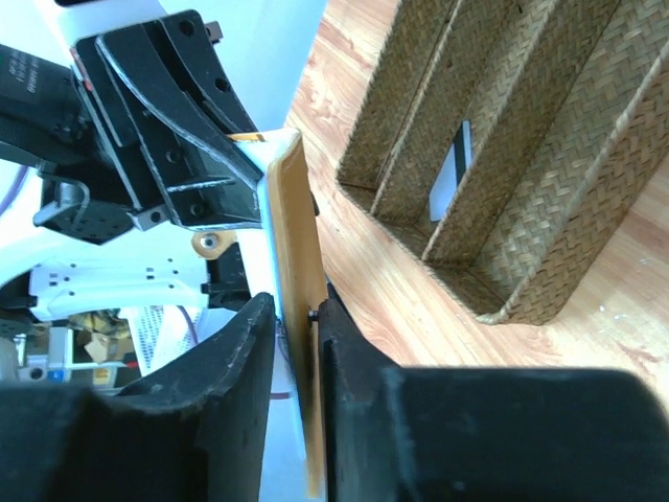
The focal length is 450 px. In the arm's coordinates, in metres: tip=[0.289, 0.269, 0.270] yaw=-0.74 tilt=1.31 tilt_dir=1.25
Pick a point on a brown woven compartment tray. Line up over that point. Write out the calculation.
Brown woven compartment tray: pixel (577, 78)
Going straight down, the gripper lands at: (642, 318)
Offset right in the picture ≈ -0.016 m
Offset up in the picture ≈ 0.175 m
Picture right, in the arm's axes = (cos(yaw), sin(yaw)) = (cos(-0.74), sin(-0.74)) = (0.738, -0.674)
Picture up, in the arm's axes = (-sin(yaw), cos(yaw)) = (0.674, 0.738)
Move = offset right × picture right + offset up × picture up = -0.016 × (0.738, -0.674) + 0.175 × (0.674, 0.738) = (0.106, 0.140) m
Goal = tip + move = (0.289, 0.269) + (0.106, 0.140) = (0.395, 0.409) m
Length of the move = √(0.106² + 0.140²) = 0.176 m
Lined up before the move (within 0.02 m)? 0.176 ≥ 0.02, so no
